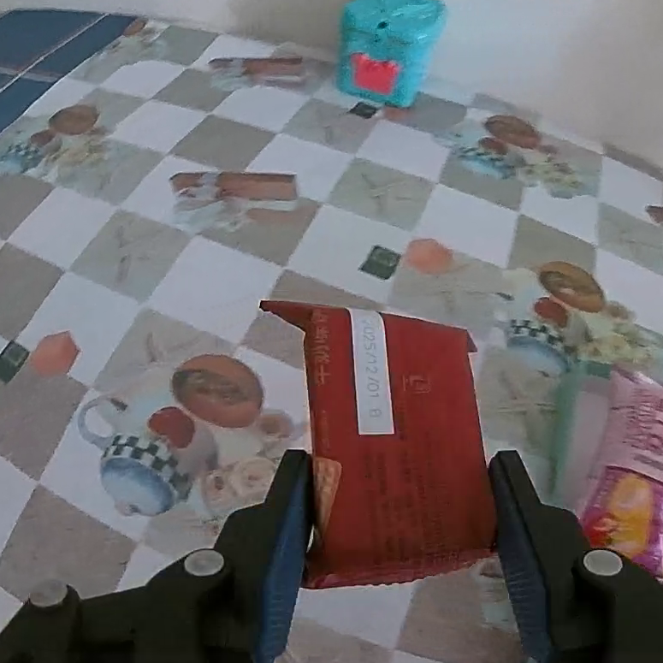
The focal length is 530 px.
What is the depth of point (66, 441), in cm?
23.2
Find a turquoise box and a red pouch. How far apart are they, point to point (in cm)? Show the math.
Turquoise box: at (391, 26), depth ≈ 36.0 cm
Red pouch: at (400, 477), depth ≈ 10.8 cm
Gap across the image ≈ 26.8 cm
Depth gap = 36.0 − 10.8 = 25.2 cm
Straight-line distance = √(gap across the image² + depth gap²) = √(26.8² + 25.2²) = 36.8 cm
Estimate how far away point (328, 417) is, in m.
0.111
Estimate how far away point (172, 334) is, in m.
0.279
